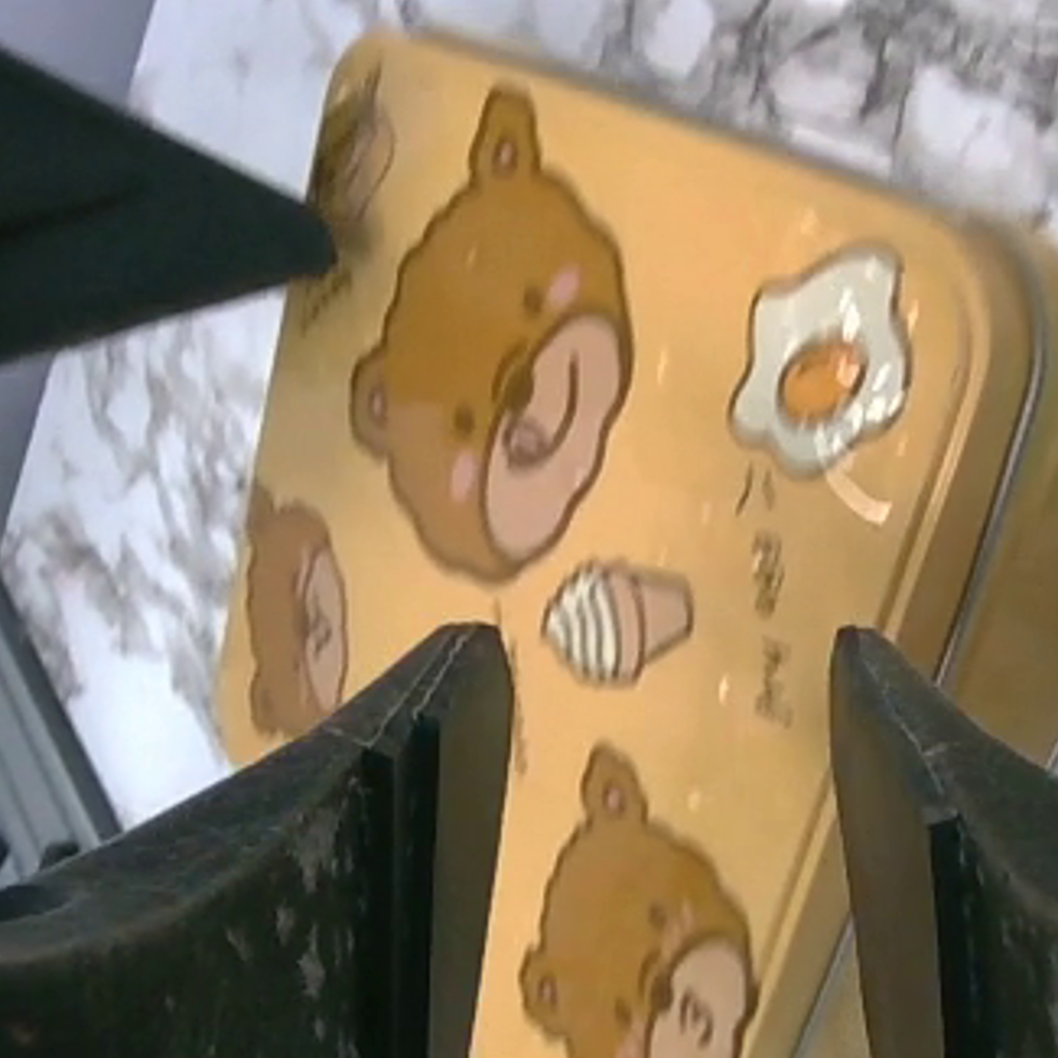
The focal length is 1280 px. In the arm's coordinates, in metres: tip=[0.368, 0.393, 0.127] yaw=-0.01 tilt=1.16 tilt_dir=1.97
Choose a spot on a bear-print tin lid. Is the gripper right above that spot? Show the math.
Bear-print tin lid: pixel (642, 392)
Spot straight below the gripper: (1018, 655)
Gap right in the image: about -0.042 m
Gap up in the image: about 0.045 m
Image right, in the arm's axes = (cos(yaw), sin(yaw)) = (cos(-0.01), sin(-0.01)) = (1.000, -0.010)
Image up, in the arm's axes = (-sin(yaw), cos(yaw)) = (0.010, 1.000)
Move = gap right * image right + gap up * image up = -0.042 * (1.000, -0.010) + 0.045 * (0.010, 1.000) = (-0.042, 0.045) m
Goal = tip + move = (0.368, 0.393) + (-0.042, 0.045) = (0.326, 0.438) m
Distance to move = sqrt((-0.042)^2 + 0.045^2) = 0.062 m
Lined up (within 0.02 m)? 0.062 >= 0.02, so no
